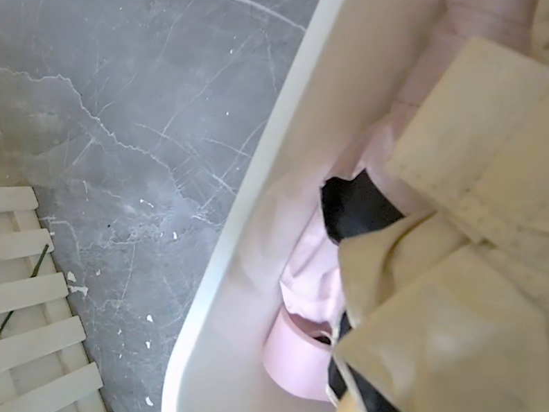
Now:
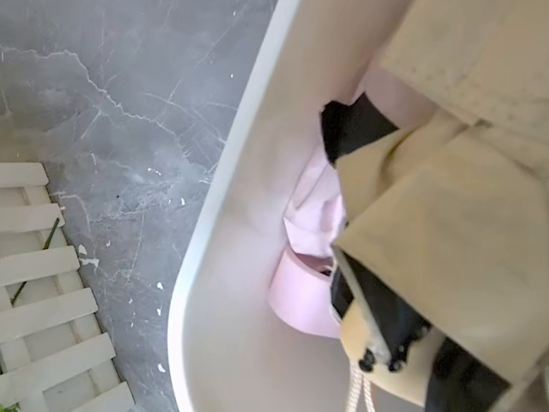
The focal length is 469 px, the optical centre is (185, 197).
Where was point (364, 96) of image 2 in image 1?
[364, 172]
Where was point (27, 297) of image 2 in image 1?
[14, 327]
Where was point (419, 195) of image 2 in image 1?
[422, 311]
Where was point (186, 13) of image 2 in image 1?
[183, 48]
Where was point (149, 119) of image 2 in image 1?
[142, 151]
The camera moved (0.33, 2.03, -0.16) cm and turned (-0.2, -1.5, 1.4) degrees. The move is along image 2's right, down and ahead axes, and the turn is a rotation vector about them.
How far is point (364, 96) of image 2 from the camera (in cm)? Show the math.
Match in image 1: (364, 172)
Lens distortion: small, but non-square pixels can throw off triangulation
Depth ≈ 13.8 cm
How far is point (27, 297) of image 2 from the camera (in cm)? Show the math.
Match in image 1: (14, 327)
Lens distortion: small, but non-square pixels can throw off triangulation
Depth ≈ 33.9 cm
